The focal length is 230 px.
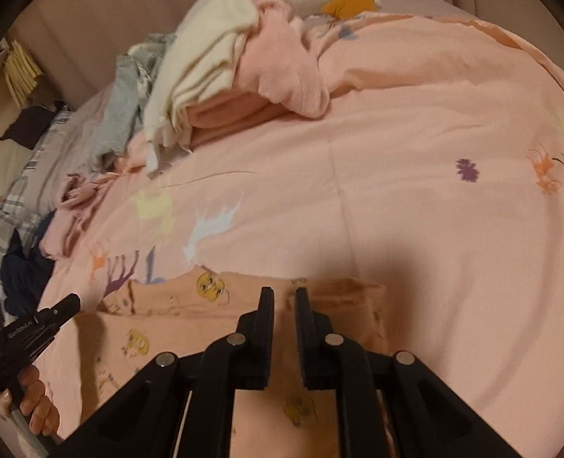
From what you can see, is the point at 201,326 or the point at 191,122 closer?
the point at 201,326

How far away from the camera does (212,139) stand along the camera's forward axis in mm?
269

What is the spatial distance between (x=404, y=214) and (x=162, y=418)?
7.40 inches

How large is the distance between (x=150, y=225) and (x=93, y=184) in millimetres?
260

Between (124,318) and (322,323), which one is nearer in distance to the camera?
(322,323)

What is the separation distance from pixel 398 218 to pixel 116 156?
433 mm

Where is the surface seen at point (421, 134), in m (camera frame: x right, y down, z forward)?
(0.139, -0.096, 0.188)

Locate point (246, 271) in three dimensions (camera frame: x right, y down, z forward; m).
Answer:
(-0.029, 0.035, 0.186)

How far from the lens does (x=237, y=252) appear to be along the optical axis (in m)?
0.198

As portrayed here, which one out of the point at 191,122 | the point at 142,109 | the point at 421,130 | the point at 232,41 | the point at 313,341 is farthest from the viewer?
the point at 142,109

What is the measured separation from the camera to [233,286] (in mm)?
183

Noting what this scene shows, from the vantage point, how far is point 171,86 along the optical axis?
0.669 feet

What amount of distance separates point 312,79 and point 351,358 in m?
0.218

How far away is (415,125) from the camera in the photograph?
7.66 inches

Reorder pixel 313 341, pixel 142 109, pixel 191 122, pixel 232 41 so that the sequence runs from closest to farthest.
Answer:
pixel 313 341 → pixel 232 41 → pixel 191 122 → pixel 142 109

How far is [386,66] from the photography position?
8.32 inches

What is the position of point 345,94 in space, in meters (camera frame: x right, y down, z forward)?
(0.073, -0.157, 0.230)

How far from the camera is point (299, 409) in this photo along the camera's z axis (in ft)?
0.381

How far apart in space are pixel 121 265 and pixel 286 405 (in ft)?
0.844

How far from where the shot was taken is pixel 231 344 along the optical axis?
0.071 metres

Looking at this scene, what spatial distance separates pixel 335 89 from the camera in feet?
0.724

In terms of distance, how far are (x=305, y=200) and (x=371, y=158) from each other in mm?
73

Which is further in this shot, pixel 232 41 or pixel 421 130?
pixel 421 130
